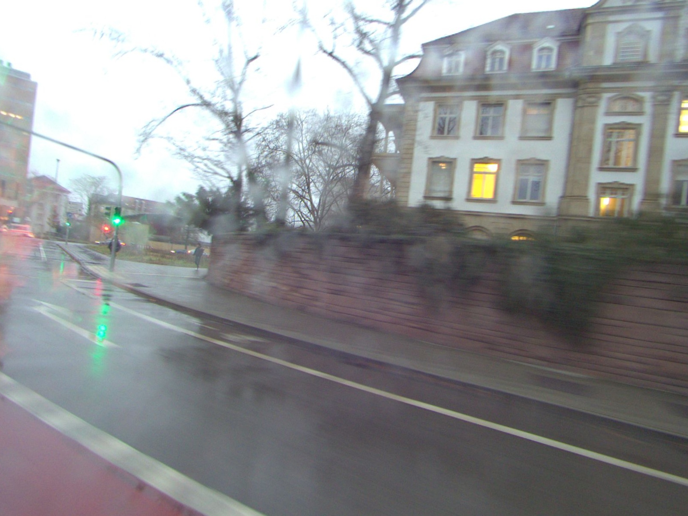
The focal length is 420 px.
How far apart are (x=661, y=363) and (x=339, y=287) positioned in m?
7.43

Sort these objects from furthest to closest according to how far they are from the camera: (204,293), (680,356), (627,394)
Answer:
(204,293) → (680,356) → (627,394)

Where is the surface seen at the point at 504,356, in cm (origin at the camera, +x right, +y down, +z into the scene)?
(349, 208, 939)

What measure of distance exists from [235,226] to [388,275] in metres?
12.2

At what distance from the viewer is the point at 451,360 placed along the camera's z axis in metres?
8.55

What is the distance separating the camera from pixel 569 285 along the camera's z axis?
861cm

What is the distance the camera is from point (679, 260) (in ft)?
26.7

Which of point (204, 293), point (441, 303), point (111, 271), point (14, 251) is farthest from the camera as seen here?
point (14, 251)

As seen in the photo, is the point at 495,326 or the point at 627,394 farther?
the point at 495,326

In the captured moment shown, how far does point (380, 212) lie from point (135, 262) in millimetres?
24230

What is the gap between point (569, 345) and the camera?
8737 mm

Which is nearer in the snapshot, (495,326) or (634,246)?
(634,246)

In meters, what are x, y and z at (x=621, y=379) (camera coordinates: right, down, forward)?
(5.34, 2.26, 8.38)

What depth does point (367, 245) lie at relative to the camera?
11656 millimetres

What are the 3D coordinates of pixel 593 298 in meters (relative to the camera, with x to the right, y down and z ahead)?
(4.80, 0.76, 8.42)

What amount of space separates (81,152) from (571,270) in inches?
788

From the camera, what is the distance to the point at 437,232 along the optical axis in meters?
12.7

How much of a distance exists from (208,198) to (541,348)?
18206 millimetres

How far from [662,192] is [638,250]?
1.28 meters

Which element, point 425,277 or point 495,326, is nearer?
point 495,326

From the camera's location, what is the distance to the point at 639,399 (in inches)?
282

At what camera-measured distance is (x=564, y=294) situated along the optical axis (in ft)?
28.2

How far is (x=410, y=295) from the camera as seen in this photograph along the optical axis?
10788 millimetres
